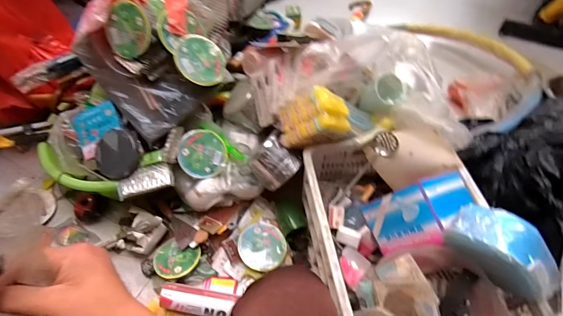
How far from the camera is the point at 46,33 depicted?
3.632 ft

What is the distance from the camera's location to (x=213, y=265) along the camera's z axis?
2.913 feet

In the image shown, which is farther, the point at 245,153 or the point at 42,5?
the point at 42,5

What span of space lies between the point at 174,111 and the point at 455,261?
758 millimetres

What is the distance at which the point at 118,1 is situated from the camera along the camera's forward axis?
2.728 ft

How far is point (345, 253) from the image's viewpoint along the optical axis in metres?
0.77

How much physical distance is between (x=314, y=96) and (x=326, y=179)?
275 millimetres

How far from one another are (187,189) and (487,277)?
2.371 ft

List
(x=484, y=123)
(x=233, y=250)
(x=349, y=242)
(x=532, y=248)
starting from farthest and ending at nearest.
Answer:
(x=484, y=123), (x=233, y=250), (x=349, y=242), (x=532, y=248)

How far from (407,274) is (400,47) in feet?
2.22

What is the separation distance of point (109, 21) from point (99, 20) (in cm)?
2.8

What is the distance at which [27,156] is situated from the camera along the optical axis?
119.7 centimetres

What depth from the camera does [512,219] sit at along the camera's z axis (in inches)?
21.44

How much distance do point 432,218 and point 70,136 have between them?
39.67 inches

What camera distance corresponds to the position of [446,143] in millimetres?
808

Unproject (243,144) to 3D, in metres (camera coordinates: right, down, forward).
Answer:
(-0.117, -0.039, 0.957)

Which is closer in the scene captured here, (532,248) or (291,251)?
(532,248)

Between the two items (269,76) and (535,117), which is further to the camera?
(535,117)

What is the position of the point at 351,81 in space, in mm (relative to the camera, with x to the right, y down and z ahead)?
(178, -198, 862)

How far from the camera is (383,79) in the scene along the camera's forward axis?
34.45 inches

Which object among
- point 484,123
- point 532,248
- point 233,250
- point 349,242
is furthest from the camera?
point 484,123

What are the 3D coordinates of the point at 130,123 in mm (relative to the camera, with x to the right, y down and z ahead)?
(-440, -99, 901)

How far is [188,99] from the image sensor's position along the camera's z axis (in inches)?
34.82
